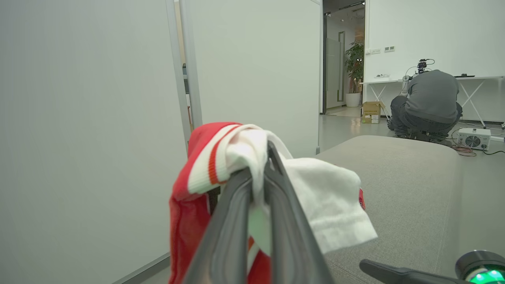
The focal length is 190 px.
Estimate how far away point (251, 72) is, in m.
0.944
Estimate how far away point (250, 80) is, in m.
0.946
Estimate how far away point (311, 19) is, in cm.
122.3
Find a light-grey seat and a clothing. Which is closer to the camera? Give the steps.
Light-grey seat: pixel (407, 169), depth: about 71.0 cm
Clothing: pixel (434, 87), depth: about 177.0 cm
Comparison: 71.0 < 177.0
Closer to the camera: light-grey seat
